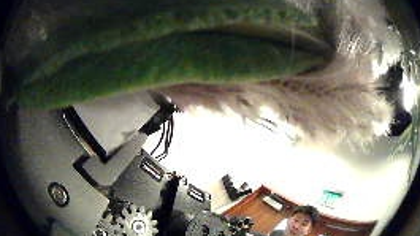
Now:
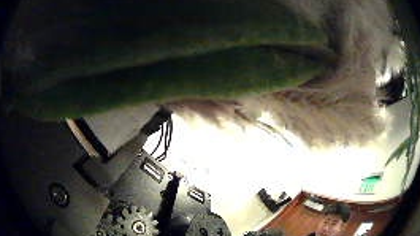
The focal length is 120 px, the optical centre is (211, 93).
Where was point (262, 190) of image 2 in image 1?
[226, 176]
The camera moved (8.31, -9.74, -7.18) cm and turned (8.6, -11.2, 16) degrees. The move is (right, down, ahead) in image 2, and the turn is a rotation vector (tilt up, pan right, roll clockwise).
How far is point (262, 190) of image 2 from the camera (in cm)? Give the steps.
Match in image 1: (226, 176)
Lens distortion: too large to triangulate
Depth by eye ≈ 96.7 cm
